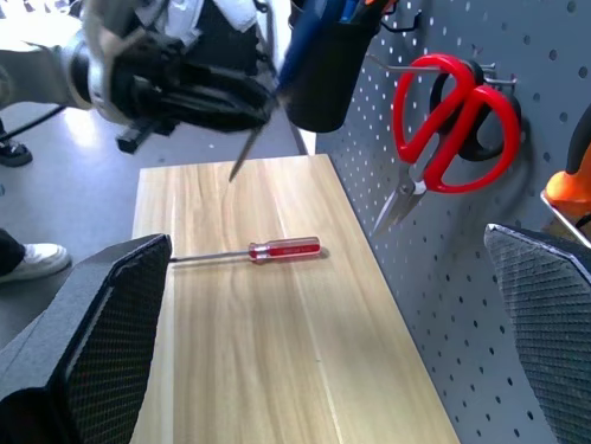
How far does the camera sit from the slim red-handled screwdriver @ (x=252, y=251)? 556 mm
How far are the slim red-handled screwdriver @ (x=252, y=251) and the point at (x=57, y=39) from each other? 305 mm
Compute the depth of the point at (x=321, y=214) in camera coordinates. 627 mm
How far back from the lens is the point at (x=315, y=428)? 398 mm
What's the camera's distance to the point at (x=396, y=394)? 423 mm
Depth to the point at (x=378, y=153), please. 545 mm
